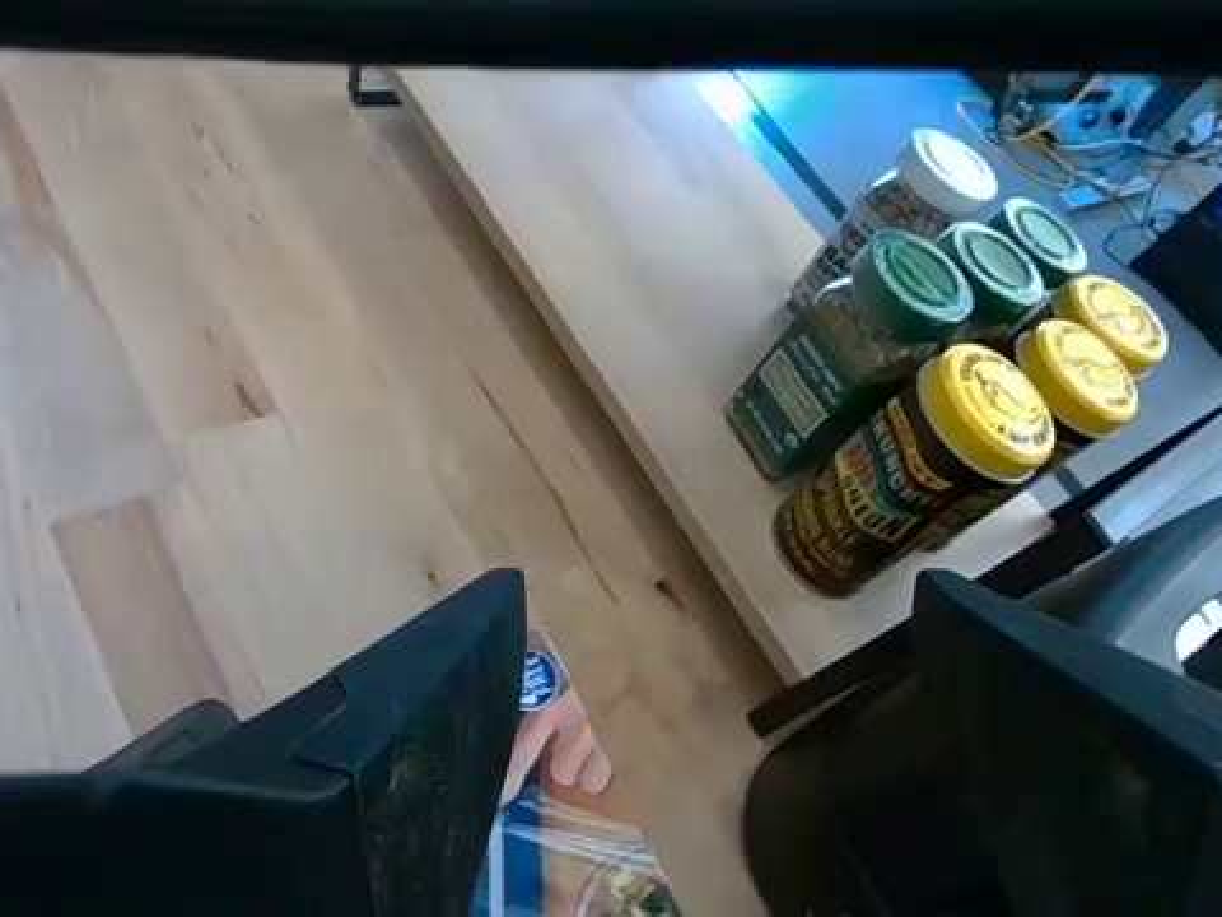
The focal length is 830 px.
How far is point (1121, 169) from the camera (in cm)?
294.4
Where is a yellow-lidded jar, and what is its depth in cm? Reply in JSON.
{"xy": [1098, 304], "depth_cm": 34.0}
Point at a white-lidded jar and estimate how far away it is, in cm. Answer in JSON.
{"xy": [940, 189], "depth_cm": 35.0}
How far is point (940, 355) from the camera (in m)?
0.304
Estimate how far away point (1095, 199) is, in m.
2.935
